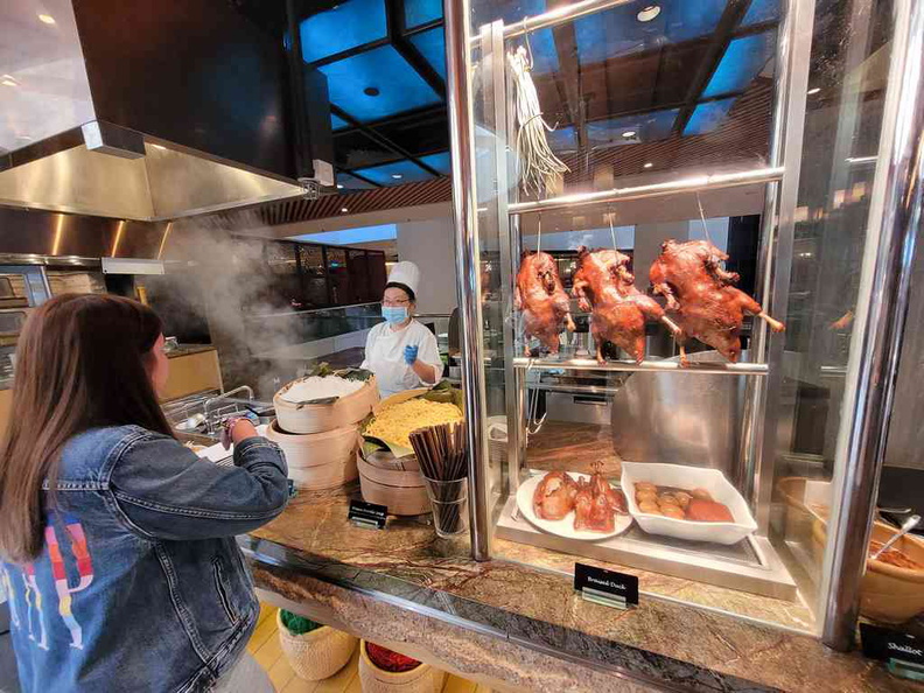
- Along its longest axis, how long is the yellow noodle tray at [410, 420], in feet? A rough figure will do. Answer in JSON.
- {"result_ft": 1}
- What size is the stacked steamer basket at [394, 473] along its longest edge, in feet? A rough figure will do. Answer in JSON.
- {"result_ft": 1}
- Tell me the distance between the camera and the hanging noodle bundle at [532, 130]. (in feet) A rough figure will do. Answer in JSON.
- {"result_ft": 4}
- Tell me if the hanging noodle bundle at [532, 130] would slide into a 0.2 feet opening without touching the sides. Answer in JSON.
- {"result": false}
